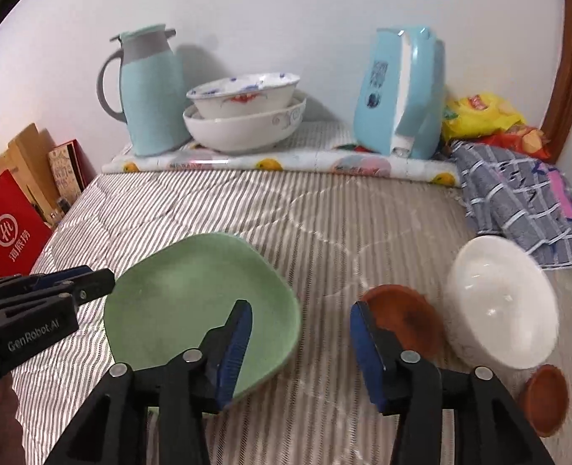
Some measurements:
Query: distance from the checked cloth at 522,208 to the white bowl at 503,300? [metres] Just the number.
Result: 0.116
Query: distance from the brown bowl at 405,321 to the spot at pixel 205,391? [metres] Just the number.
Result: 0.176
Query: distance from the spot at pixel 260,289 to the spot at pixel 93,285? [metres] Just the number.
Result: 0.130
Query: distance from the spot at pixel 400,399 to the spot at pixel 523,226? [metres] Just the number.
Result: 0.272
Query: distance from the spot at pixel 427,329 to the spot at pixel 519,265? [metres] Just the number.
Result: 0.118
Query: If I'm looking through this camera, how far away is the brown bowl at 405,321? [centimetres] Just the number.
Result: 18.7
